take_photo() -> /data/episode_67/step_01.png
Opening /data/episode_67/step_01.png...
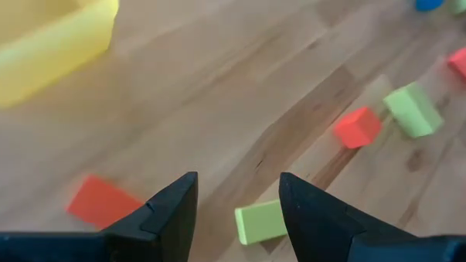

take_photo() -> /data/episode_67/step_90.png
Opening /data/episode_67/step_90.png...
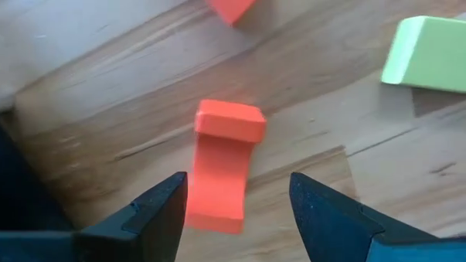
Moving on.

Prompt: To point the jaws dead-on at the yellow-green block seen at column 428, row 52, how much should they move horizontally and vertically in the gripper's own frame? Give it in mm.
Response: right by 83, then up by 55

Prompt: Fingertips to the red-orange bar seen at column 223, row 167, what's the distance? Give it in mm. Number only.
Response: 22

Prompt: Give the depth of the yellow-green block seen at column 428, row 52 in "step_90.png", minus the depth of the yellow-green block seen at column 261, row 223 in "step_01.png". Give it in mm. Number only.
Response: -101

